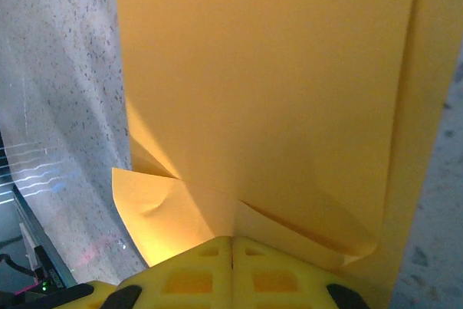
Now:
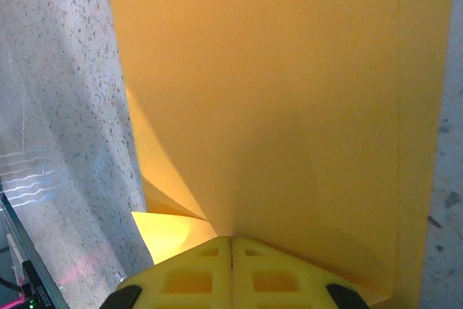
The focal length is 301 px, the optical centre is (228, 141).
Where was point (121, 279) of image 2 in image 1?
[130, 261]
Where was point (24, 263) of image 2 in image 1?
[36, 248]
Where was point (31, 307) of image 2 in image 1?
[43, 289]
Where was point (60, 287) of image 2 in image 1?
[72, 270]
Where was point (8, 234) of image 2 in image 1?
[21, 223]
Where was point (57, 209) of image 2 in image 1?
[65, 195]
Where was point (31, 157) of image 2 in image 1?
[37, 145]
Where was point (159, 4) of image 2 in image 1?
out of view
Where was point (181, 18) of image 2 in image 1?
out of view
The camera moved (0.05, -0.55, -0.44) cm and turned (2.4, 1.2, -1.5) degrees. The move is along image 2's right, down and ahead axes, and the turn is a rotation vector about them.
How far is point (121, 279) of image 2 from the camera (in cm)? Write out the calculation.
Same point in image 1: (130, 261)
Lens distortion: small
Without the rotation = (130, 261) rotated by (-2.4, -1.2, 1.5) degrees = (118, 274)
Disparity in y = 274 - 279 = -5 px, too small to triangulate
Depth ~ 17.6 cm
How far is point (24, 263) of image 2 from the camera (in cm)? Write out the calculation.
Same point in image 1: (36, 248)
Lens distortion: small
Without the rotation = (36, 248) rotated by (-2.4, -1.2, 1.5) degrees = (21, 259)
Disparity in y = 259 - 263 = -4 px, too small to triangulate
Depth ~ 44.5 cm
